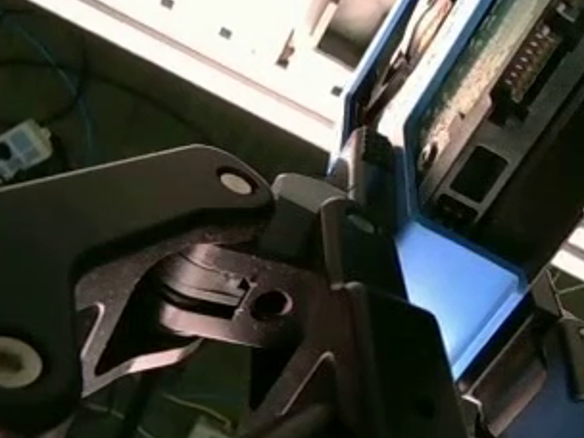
depth check: the green board seen at (x=519, y=22) vs the spot at (x=139, y=415), which is farther The spot at (x=139, y=415).
The spot at (x=252, y=98) and the spot at (x=135, y=233): which of them is farther from the lens? The spot at (x=252, y=98).
Is the spot at (x=321, y=137) or is the spot at (x=540, y=35) the farther one from the camera? The spot at (x=321, y=137).
Range to the spot at (x=490, y=369)? 13.0 cm.
How far from the camera would you say the spot at (x=473, y=214) is? 12.6 cm.
